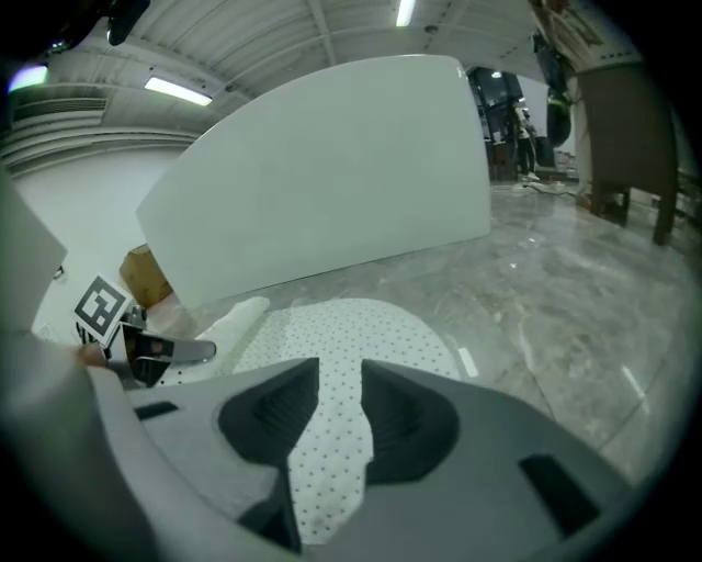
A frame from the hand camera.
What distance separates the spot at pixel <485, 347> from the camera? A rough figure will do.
0.17 m
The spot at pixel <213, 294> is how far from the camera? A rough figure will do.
0.59 m
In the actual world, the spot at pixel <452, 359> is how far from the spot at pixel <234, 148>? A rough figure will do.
0.66 m
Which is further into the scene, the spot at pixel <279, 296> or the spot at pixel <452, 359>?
the spot at pixel <279, 296>
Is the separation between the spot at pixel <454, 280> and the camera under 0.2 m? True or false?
false
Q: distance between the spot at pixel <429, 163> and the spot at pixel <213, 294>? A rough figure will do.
0.88 m
